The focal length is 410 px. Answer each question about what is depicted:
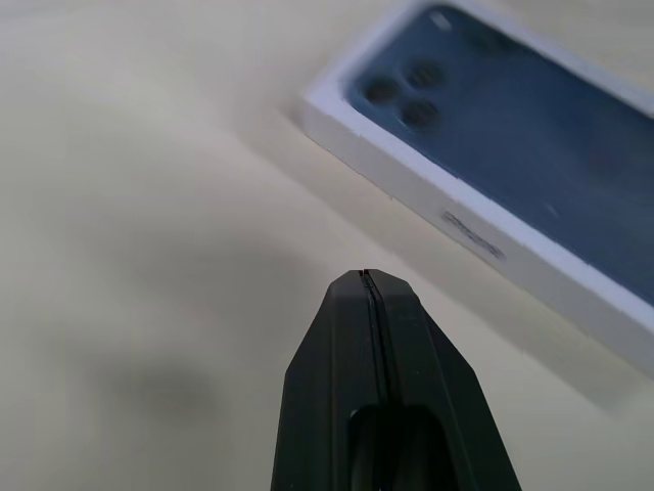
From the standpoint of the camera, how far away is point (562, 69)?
15.0cm

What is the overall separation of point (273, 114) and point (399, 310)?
0.123m

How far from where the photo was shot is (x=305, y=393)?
6.2 centimetres

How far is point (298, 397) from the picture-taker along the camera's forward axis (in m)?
0.062

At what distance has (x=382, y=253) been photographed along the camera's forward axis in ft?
0.483

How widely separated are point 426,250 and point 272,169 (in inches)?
2.62

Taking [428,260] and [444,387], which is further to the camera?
[428,260]

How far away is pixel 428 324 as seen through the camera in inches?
2.81

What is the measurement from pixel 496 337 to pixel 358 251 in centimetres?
5.6

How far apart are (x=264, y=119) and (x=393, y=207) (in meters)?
0.065

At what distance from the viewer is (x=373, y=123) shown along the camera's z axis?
14.9cm

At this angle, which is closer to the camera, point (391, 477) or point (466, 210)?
point (391, 477)

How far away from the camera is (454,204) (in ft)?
0.464

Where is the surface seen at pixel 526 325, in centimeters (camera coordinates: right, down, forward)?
(7.0, 2.7, 14.1)

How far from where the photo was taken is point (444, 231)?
15.3 cm

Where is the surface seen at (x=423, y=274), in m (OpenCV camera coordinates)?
(0.035, 0.009, 0.145)

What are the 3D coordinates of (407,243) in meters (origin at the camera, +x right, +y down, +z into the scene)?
(0.030, -0.002, 0.150)

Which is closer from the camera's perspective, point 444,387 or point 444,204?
point 444,387

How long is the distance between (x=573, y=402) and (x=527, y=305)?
0.034m

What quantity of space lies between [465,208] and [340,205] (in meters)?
0.045

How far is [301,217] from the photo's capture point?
0.150 m
